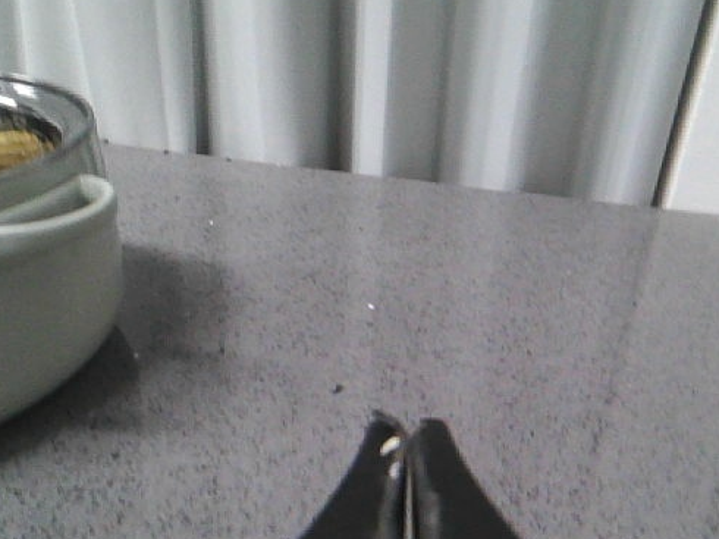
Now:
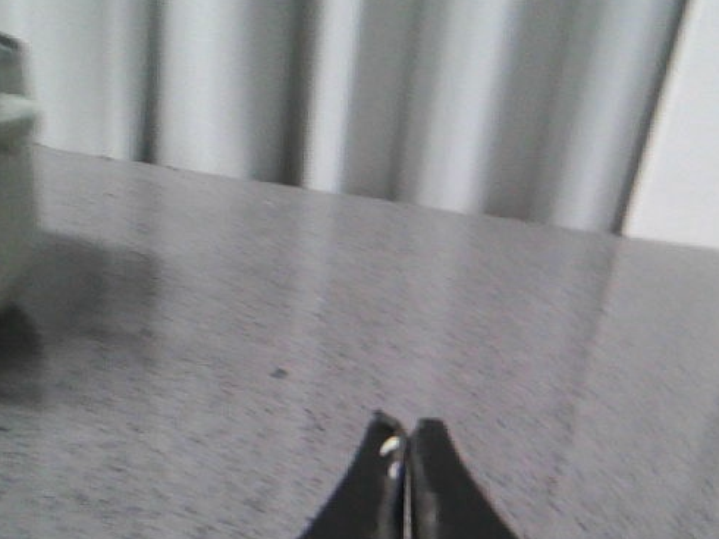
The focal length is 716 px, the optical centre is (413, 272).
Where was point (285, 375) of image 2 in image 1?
[343, 390]
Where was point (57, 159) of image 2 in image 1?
[124, 157]
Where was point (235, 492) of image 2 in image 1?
[307, 512]
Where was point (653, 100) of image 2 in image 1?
[693, 74]
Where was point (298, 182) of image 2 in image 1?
[346, 165]
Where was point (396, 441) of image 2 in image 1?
on the gripper
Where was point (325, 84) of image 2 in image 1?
[367, 73]
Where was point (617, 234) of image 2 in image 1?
[654, 207]
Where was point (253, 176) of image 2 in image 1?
[303, 163]
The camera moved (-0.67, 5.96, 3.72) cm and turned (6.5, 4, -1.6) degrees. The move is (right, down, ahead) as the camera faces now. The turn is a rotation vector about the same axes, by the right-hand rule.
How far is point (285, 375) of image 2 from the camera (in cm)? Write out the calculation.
Match in image 1: (343, 390)
Lens distortion: small
With the camera's turn undone = (343, 390) rotated by (-6.5, -4, 1.6) degrees = (285, 474)
Shift in y = 474 - 375 = 99 px
Pixels from centre = 474 - 272 = 202 px
Depth = (focal length * move down - pixels from centre * move ahead) / shift = (716 * 5.96 - 202 * 3.72) / 99 = (4267.36 - 751.44) / 99 = 3515.92 / 99 = 35.5 cm
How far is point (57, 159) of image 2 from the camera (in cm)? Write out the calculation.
Match in image 1: (124, 157)
Lens distortion: small
With the camera's turn undone = (124, 157) rotated by (-6.5, -4, 1.6) degrees = (70, 228)
Shift in y = 228 - 159 = 69 px
Pixels from centre = 228 - 272 = -44 px
Depth = (focal length * move down - pixels from centre * move ahead) / shift = (716 * 5.96 - (-44) * 3.72) / 69 = (4267.36 - (-163.68)) / 69 = 4431.04 / 69 = 64.2 cm
